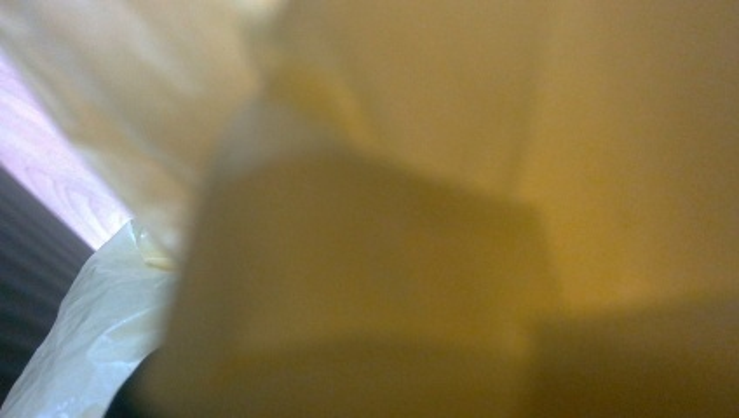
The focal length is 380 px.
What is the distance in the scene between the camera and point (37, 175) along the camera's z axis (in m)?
0.293

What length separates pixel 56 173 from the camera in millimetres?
295

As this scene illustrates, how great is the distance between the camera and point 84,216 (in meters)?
0.279

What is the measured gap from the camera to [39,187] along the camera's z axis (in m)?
0.287

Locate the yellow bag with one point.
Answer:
[539,148]

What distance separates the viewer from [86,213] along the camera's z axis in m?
0.281

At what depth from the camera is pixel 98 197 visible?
0.946ft

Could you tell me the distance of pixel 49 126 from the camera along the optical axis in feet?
1.039

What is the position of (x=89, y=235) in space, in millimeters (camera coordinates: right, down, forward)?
(-202, 20, 272)

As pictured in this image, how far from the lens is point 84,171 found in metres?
0.299
